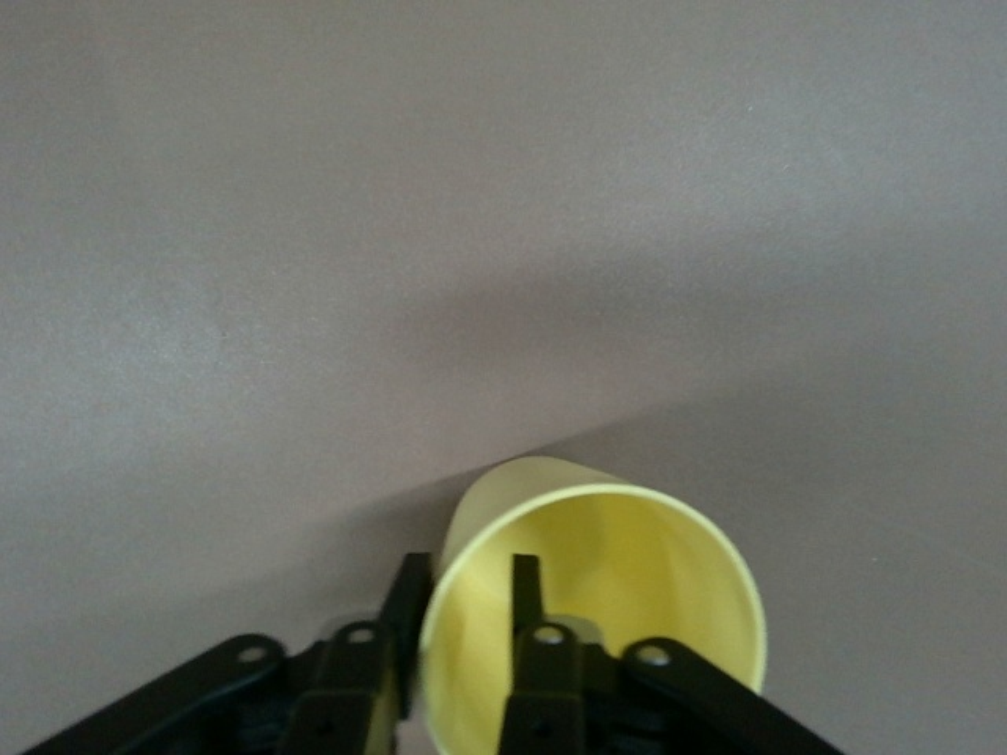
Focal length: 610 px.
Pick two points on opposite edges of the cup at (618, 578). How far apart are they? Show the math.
True size: about 7.2 cm
Edge pixels: (424, 625), (737, 551)
Size in pixels = sqrt((737 - 424)^2 + (625 - 551)^2) = 322 px
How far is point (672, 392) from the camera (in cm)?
21.2
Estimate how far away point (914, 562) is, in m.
0.230
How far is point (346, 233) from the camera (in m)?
0.193
